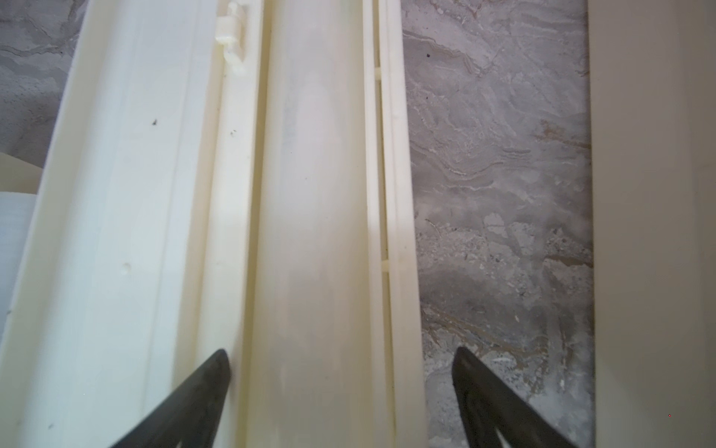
**Question:** In this picture, how far from the camera is point <132, 44>?
**Answer:** 122 mm

**Question:** Checking: how far is the roll seen at <310, 194> from point <322, 58>?
**Answer:** 65 mm

**Question:** Measure the straight-line distance from point <103, 236> to point <313, 168>.
**Answer:** 92 mm

